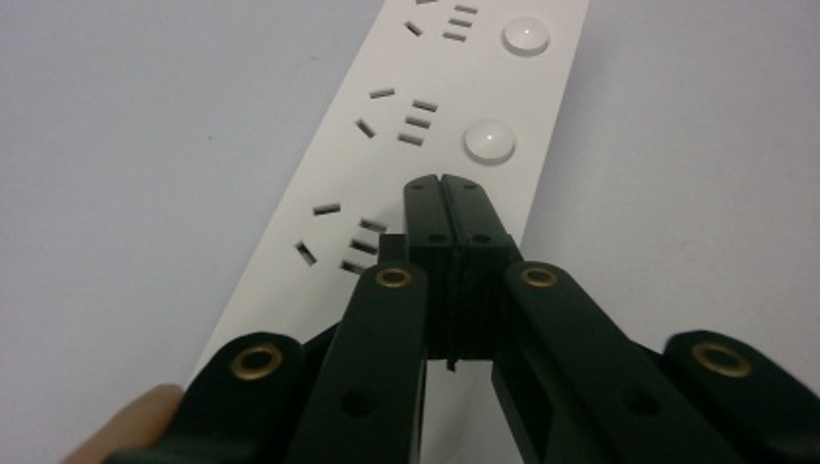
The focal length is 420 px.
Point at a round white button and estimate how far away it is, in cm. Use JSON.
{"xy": [488, 142], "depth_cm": 12.1}
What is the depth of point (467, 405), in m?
0.088
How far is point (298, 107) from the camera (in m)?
0.170
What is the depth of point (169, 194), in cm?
15.8
